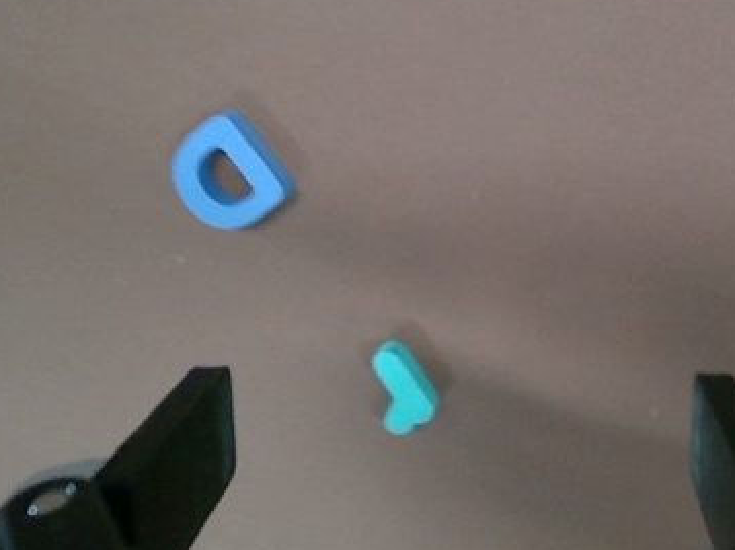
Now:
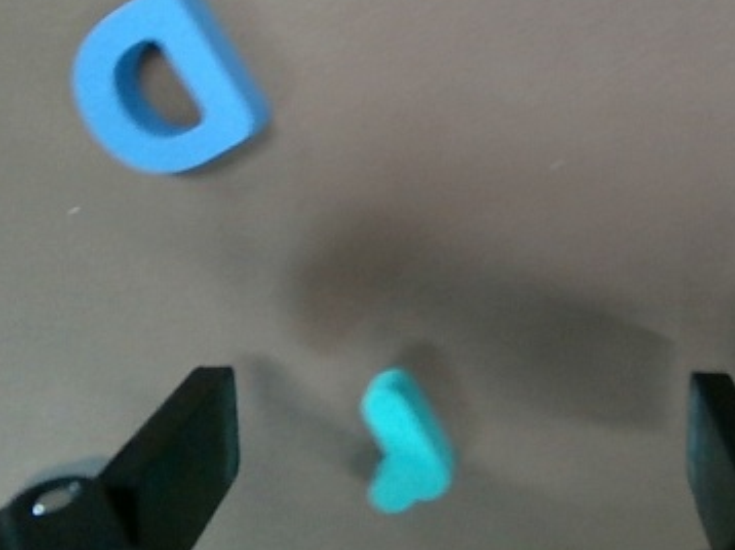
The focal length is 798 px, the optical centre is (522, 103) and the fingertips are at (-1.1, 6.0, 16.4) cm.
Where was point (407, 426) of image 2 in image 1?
[404, 376]
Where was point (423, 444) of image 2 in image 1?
[416, 388]
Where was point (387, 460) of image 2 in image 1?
[392, 399]
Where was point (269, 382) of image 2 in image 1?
[313, 353]
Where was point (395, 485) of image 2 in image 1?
[400, 415]
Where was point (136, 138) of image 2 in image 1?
[214, 208]
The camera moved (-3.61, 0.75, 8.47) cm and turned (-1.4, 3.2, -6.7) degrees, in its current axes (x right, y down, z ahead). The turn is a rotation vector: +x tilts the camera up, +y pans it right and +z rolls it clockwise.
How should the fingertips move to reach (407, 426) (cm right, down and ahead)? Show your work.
Same point in image 1: (404, 376)
Lens distortion: small
Without the rotation = (404, 376) rotated by (1.4, -3.2, 6.7) degrees = (329, 339)
Parallax in y = 339 - 426 = -87 px
Pixels from centre = 339 - 103 = 236 px
Depth = (focal length × move down - pixels from centre × move ahead) / parallax = (798 × 0.75 - 236 × 8.47) / (-87) = (598.5 - 1998.92) / (-87) = -1400.42 / (-87) = 16.1 cm
Right of the camera = (x - centre x) × depth / focal length = (407 - 522) × 16.1 / 798 = -2.3 cm
Down from the camera = (y - centre y) × depth / focal length = (426 - 103) × 16.1 / 798 = 6.5 cm
Offset = (right, down, depth) - fingertips = (-2.3, 6.5, 16.1) - (-1.1, 6.0, 16.4) = (-1.2, 0.5, -0.3) cm
If I closed now, would that point be between the fingertips? yes
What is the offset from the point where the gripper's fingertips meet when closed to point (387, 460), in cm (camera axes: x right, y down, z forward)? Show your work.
Same point in image 1: (392, 399)
Lens distortion: small
Without the rotation = (392, 399) rotated by (1.4, -3.2, 6.7) degrees = (314, 361)
Parallax in y = 361 - 460 = -99 px
Pixels from centre = 361 - 103 = 258 px
Depth = (focal length × move down - pixels from centre × move ahead) / parallax = (798 × 0.75 - 258 × 8.47) / (-99) = (598.5 - 2185.26) / (-99) = -1586.76 / (-99) = 16.0 cm
Right of the camera = (x - centre x) × depth / focal length = (387 - 522) × 16.0 / 798 = -2.7 cm
Down from the camera = (y - centre y) × depth / focal length = (460 - 103) × 16.0 / 798 = 7.2 cm
Offset = (right, down, depth) - fingertips = (-2.7, 7.2, 16.0) - (-1.1, 6.0, 16.4) = (-1.6, 1.2, -0.4) cm
If I closed now, would that point be between the fingertips? maybe
